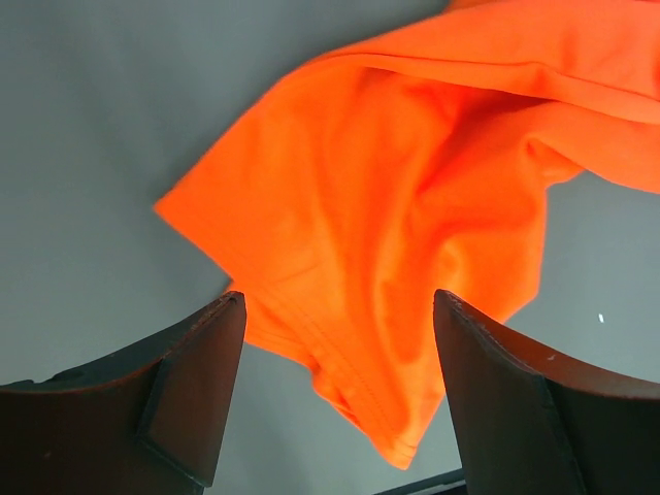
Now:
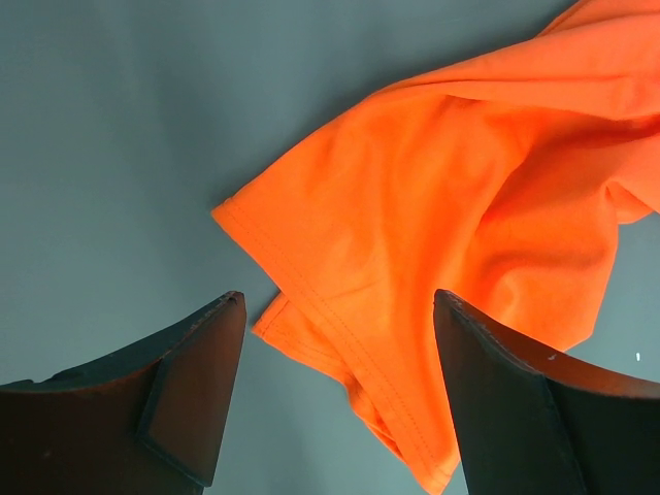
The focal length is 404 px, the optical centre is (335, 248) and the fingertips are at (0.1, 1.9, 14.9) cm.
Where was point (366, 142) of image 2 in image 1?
[293, 121]
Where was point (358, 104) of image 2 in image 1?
[278, 83]
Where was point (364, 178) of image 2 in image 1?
[296, 158]
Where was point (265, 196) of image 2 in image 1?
[204, 186]
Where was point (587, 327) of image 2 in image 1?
[531, 286]
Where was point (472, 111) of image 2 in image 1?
[391, 82]
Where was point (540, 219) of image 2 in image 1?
[469, 183]
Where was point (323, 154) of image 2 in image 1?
[252, 137]
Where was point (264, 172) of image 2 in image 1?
[199, 162]
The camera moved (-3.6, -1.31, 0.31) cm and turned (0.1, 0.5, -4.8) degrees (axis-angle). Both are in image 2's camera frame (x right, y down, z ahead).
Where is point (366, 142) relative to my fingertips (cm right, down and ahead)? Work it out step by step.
In image 1: (293, 121)
Lens distortion: small
Without the rotation = (293, 121) rotated by (-0.1, -0.5, 4.8) degrees = (300, 118)
Shift in x = 300 - 366 = -66 px
Pixels from centre = 300 - 335 = -35 px
Depth = (focal length * move right - pixels from centre * move ahead) / shift = (404 * (-3.6) - (-35) * 0.31) / (-66) = (-1454.4 - (-10.85)) / (-66) = -1443.55 / (-66) = 21.9 cm
Right of the camera = (x - centre x) * depth / focal length = (366 - 335) * 21.9 / 404 = 1.7 cm
Down from the camera = (y - centre y) * depth / focal length = (142 - 248) * 21.9 / 404 = -5.7 cm
Offset = (right, down, depth) - fingertips = (1.7, -5.7, 21.9) - (0.1, 1.9, 14.9) = (1.6, -7.6, 7.0) cm
Between the fingers? no
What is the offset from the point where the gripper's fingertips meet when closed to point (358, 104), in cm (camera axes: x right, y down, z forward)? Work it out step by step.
In image 1: (278, 83)
Lens distortion: small
Without the rotation = (278, 83) rotated by (-0.1, -0.5, 4.8) degrees = (288, 79)
Shift in x = 288 - 358 = -70 px
Pixels from centre = 288 - 335 = -47 px
Depth = (focal length * move right - pixels from centre * move ahead) / shift = (404 * (-3.6) - (-47) * 0.31) / (-70) = (-1454.4 - (-14.57)) / (-70) = -1439.83 / (-70) = 20.6 cm
Right of the camera = (x - centre x) * depth / focal length = (358 - 335) * 20.6 / 404 = 1.2 cm
Down from the camera = (y - centre y) * depth / focal length = (104 - 248) * 20.6 / 404 = -7.3 cm
Offset = (right, down, depth) - fingertips = (1.2, -7.3, 20.6) - (0.1, 1.9, 14.9) = (1.1, -9.2, 5.7) cm
Between the fingers? no
